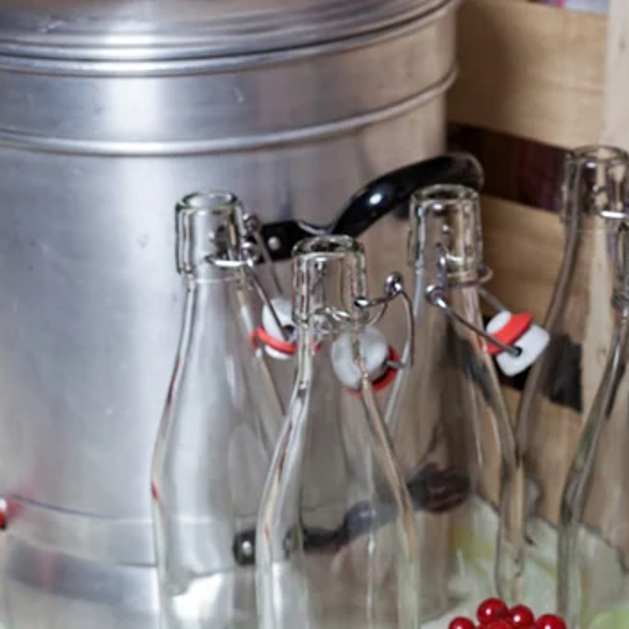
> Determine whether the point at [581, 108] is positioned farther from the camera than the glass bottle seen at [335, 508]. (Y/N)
Y
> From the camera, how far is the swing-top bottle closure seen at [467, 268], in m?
Depth: 1.271 metres.
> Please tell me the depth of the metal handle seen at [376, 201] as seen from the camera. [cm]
Roughly 128.6 centimetres.
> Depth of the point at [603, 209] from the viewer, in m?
About 1.330 metres from the camera.
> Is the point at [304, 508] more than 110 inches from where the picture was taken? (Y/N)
N
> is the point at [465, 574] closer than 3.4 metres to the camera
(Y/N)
Y
